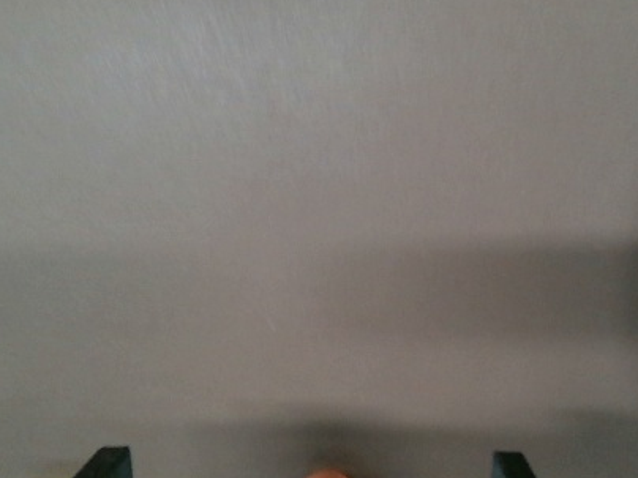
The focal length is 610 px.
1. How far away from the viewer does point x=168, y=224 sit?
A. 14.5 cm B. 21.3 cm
B.
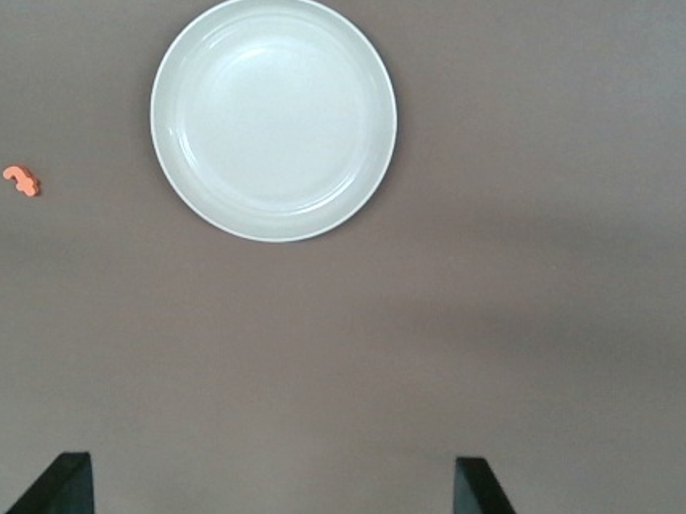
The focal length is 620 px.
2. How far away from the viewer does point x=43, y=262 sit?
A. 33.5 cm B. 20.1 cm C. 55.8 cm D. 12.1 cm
C.
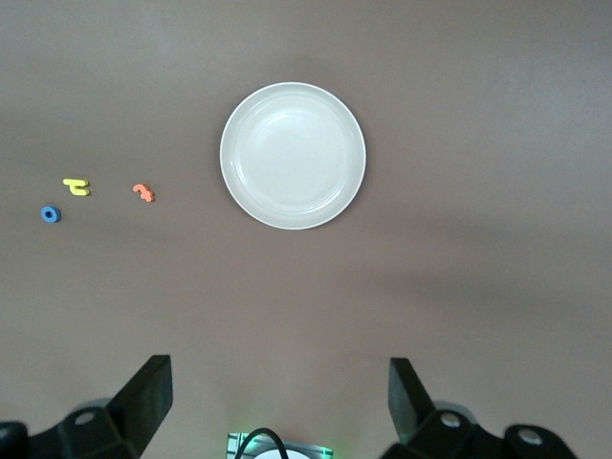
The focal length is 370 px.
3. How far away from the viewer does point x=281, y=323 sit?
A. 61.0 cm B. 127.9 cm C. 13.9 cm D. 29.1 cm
A.
